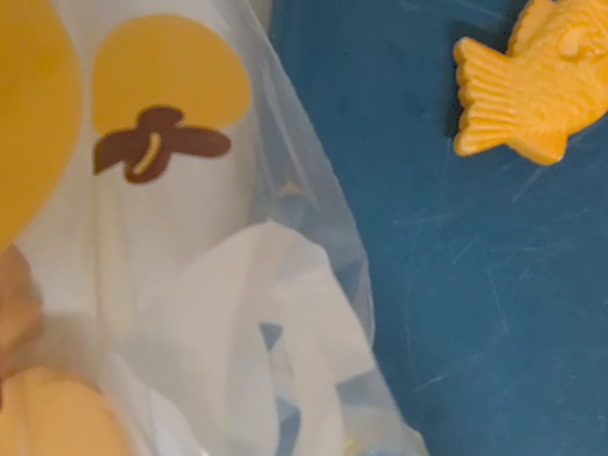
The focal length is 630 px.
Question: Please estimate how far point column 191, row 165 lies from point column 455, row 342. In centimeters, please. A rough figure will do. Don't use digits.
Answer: nine centimetres

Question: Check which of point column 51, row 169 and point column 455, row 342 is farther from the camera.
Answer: point column 455, row 342

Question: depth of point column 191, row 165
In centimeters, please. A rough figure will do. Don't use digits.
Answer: fifteen centimetres

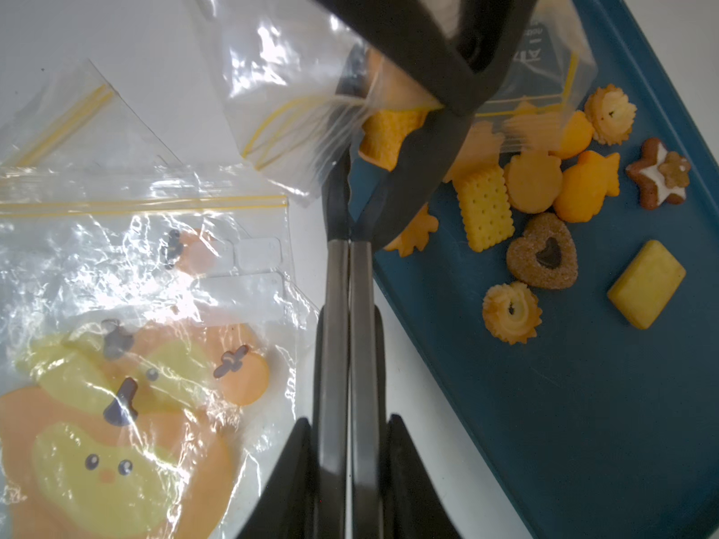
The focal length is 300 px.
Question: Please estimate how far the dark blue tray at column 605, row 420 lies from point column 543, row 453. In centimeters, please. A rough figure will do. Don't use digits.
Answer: six centimetres

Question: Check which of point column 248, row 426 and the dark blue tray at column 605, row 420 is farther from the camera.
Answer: the dark blue tray at column 605, row 420

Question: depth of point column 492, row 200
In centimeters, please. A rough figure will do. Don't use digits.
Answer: twenty-one centimetres

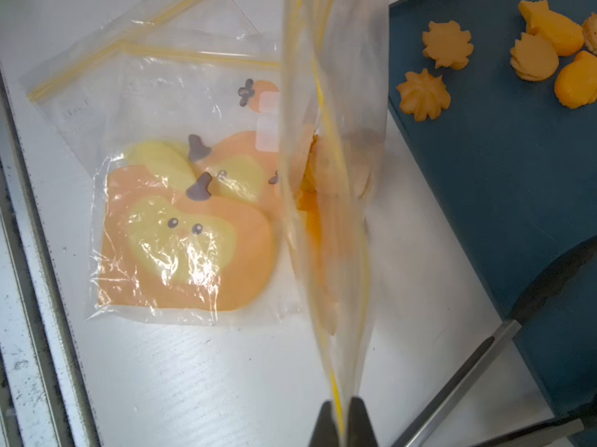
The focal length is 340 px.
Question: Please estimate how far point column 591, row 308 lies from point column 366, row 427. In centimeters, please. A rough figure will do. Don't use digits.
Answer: twenty-seven centimetres

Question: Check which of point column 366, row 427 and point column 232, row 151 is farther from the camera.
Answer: point column 232, row 151

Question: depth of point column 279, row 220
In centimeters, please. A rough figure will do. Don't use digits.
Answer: twenty-seven centimetres

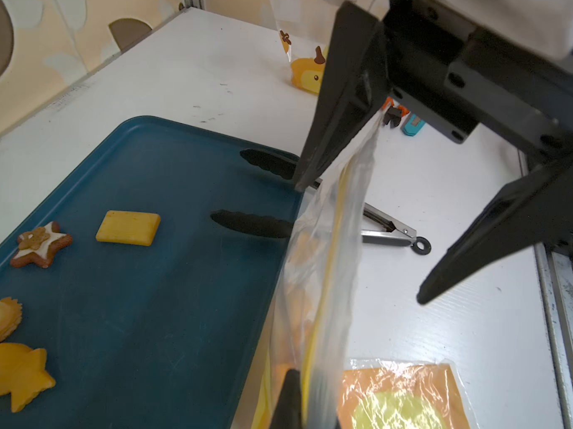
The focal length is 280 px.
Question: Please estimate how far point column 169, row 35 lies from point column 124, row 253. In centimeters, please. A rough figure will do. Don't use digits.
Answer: forty-six centimetres

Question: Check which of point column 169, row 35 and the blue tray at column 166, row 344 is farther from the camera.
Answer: point column 169, row 35

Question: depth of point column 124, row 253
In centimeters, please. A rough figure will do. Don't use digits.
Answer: thirty centimetres

